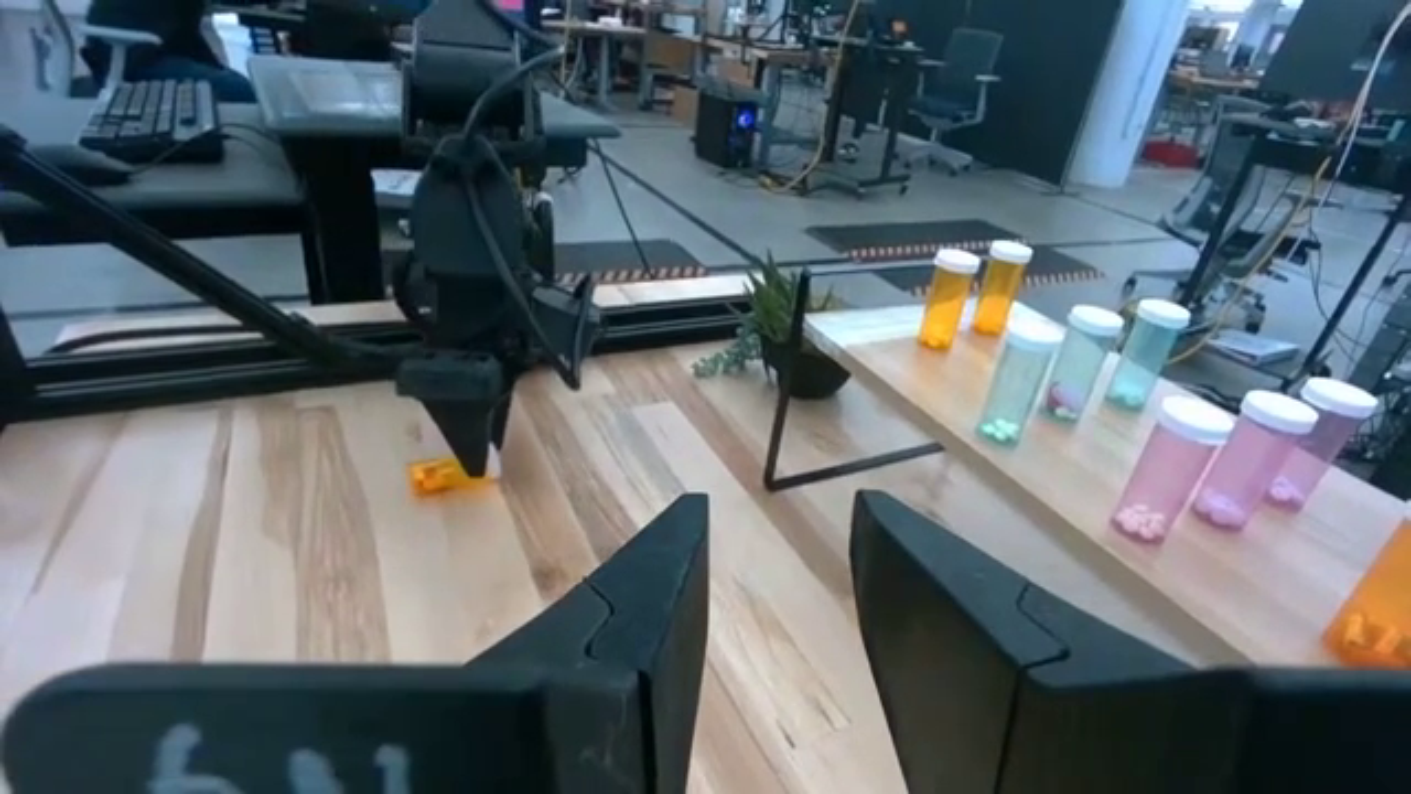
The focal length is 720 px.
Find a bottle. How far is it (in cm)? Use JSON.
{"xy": [957, 263], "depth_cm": 44.8}
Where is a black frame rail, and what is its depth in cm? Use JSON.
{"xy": [777, 484], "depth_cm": 57.3}
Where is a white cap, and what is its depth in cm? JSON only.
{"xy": [1271, 409], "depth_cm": 30.2}
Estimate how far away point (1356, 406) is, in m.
0.320
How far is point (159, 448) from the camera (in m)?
0.529
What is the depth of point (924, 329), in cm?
47.0
